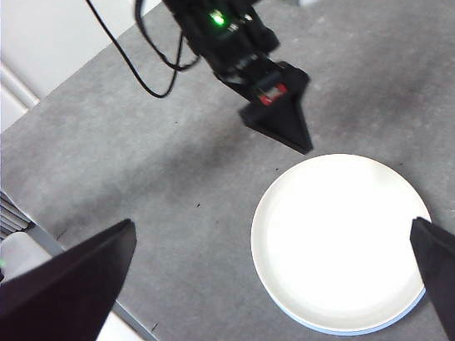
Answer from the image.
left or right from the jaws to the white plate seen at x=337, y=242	right
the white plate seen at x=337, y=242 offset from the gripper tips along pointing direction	27 cm
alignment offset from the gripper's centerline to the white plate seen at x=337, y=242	right: 8 cm and down: 20 cm
